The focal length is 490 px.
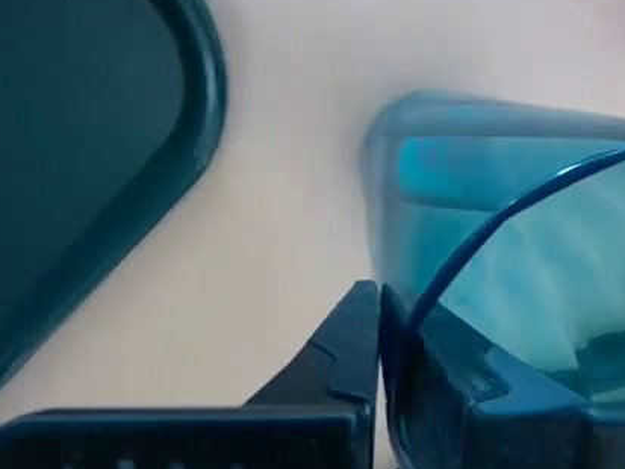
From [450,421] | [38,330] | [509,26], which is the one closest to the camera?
[450,421]

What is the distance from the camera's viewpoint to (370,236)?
255 millimetres

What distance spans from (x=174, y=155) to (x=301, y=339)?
0.121m

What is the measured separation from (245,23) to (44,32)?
87 mm

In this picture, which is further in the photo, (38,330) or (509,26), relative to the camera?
(38,330)

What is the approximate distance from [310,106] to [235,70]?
0.124ft

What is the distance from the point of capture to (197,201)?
0.818 ft

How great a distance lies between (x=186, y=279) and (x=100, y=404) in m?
0.100

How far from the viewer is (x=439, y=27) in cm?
21.7

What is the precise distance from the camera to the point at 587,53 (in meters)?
0.218

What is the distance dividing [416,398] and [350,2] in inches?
7.28

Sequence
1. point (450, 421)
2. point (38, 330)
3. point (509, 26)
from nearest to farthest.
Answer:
point (450, 421)
point (509, 26)
point (38, 330)

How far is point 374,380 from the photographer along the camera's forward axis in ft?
0.217

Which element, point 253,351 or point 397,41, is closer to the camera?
point 397,41

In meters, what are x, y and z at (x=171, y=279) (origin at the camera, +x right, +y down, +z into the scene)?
(-0.073, 0.023, 0.266)

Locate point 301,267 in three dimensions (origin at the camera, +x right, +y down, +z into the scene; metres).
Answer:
(-0.005, 0.017, 0.262)

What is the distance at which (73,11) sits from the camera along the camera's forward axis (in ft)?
0.713

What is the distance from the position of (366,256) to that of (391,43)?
0.347ft

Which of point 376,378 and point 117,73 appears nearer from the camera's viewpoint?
point 376,378

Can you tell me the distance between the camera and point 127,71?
0.741ft

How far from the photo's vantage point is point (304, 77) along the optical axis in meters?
0.227

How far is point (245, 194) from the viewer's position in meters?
0.248

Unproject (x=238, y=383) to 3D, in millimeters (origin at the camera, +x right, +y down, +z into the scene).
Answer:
(-42, 86, 291)
